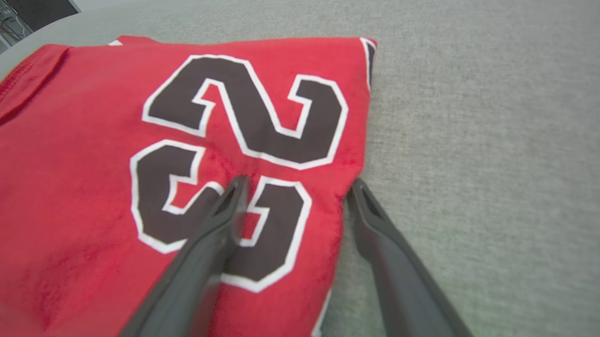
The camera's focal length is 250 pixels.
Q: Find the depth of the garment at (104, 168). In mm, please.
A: 104mm
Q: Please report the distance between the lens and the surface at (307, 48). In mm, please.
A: 119mm
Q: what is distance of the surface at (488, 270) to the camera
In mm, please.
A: 80mm
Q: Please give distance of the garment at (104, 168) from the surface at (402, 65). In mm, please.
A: 158mm
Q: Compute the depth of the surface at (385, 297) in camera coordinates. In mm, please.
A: 65mm
